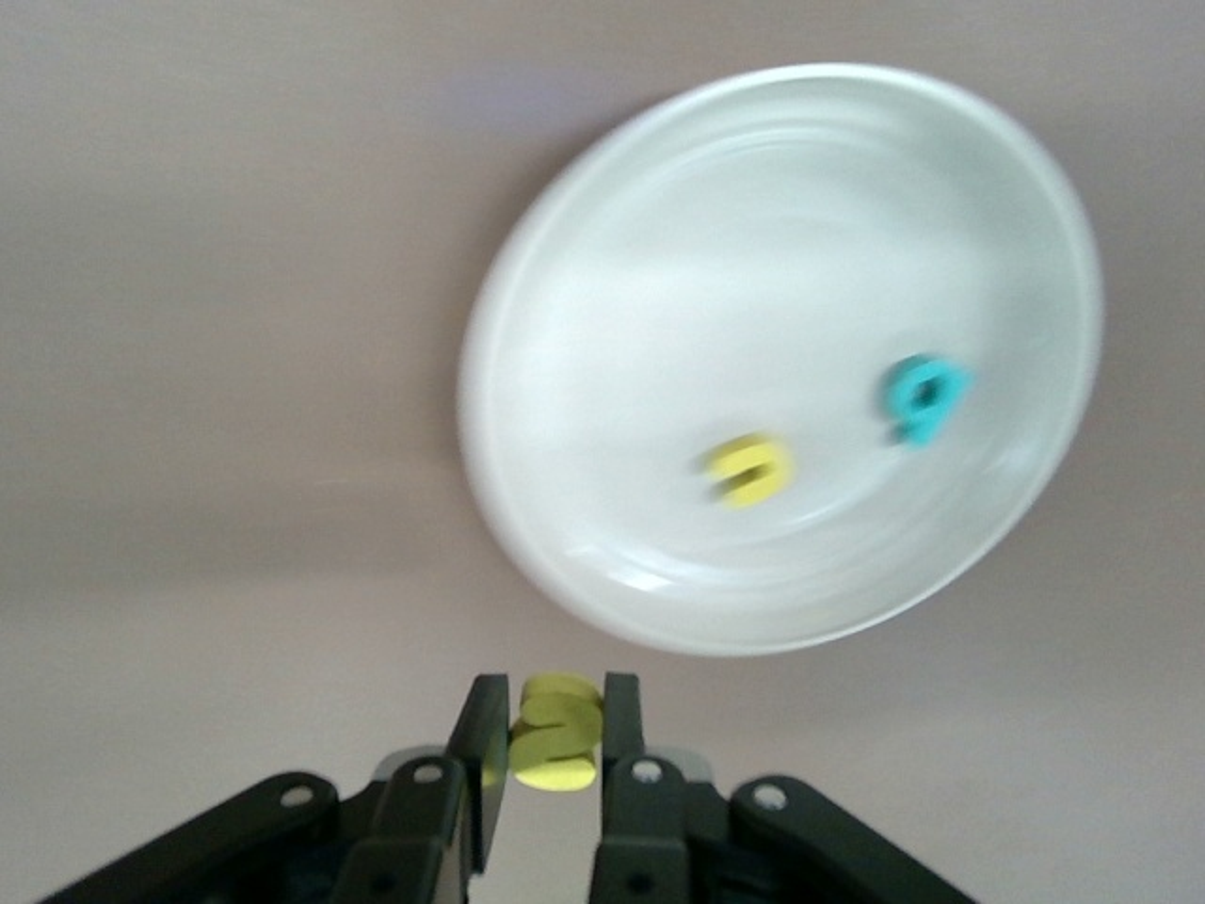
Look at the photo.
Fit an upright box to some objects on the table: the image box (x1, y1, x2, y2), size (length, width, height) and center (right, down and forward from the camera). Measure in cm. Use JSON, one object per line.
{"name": "white plate", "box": [459, 66, 1101, 655], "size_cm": [19.9, 19.7, 2.5], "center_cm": [5.9, -1.8, 24.4]}

